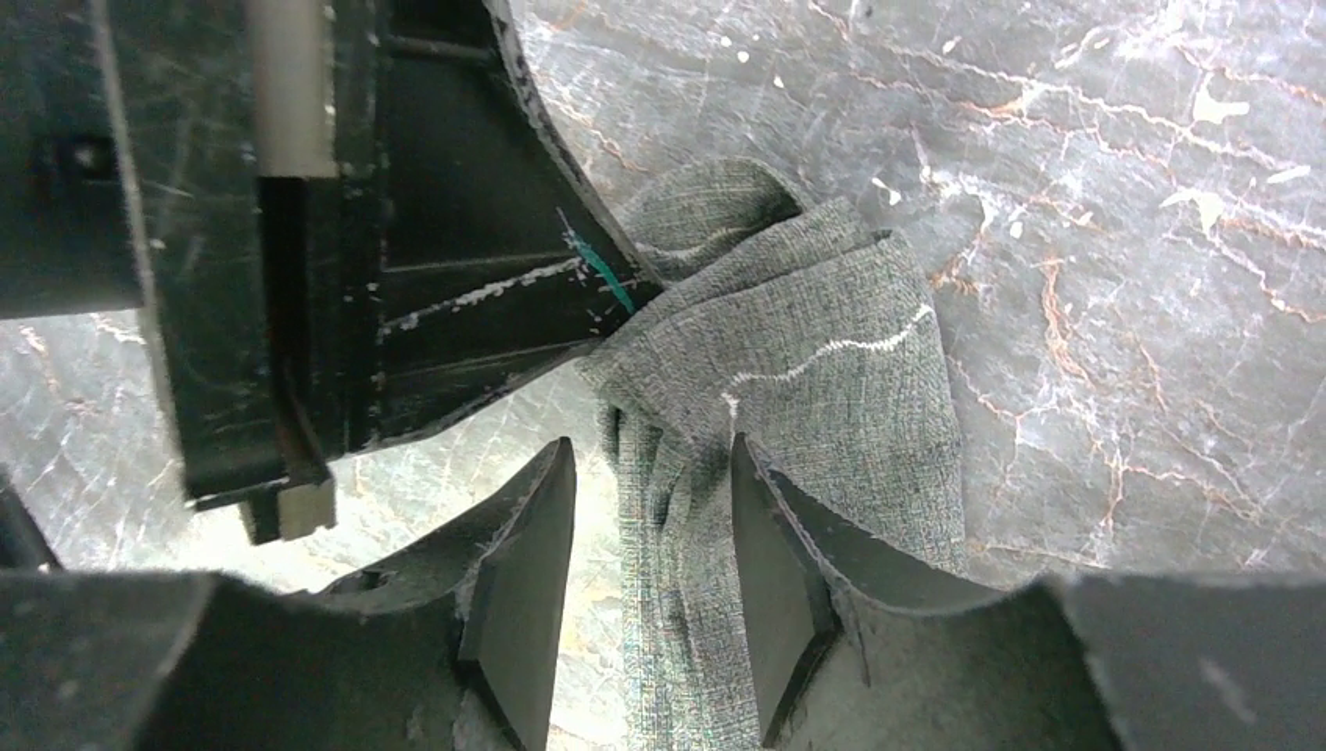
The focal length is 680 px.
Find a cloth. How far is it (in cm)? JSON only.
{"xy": [781, 348], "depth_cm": 14.9}
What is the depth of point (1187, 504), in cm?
15.7
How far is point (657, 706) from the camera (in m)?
0.176
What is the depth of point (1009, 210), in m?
0.173
